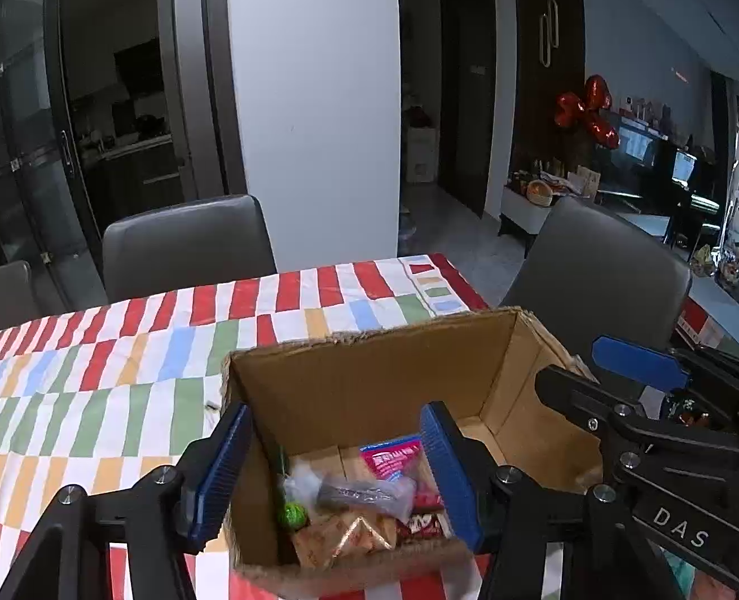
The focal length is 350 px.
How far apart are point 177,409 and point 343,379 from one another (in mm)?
233

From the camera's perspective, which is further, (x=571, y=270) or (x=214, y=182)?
(x=214, y=182)

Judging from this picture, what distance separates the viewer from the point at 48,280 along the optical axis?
1.191 meters

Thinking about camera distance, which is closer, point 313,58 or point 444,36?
point 313,58

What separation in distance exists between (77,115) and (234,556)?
13.418 feet

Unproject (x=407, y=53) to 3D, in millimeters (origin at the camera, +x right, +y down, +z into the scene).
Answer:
(490, -2768, 3166)

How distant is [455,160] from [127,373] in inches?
129.01

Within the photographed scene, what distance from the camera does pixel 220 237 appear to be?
63.7 centimetres

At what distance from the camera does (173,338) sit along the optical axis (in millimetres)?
447

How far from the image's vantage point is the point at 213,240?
634 millimetres

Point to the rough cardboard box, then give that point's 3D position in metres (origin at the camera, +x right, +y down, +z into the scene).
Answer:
[385,376], at (0.013, 0.059, 0.266)

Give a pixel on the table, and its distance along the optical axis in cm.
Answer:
(143,365), 40.0 cm

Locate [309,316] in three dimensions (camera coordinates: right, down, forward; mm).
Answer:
(-87, 24, 497)

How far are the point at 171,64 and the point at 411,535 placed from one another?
5.380 feet

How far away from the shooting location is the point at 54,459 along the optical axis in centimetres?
25.3

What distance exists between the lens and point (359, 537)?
22.3 centimetres

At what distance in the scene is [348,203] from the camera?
1.349 m

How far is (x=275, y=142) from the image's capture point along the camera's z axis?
1.129 metres

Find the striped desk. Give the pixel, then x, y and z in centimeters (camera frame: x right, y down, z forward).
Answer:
(114,376), at (-35.0, 10.3, 37.7)

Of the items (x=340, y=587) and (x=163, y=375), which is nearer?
(x=340, y=587)
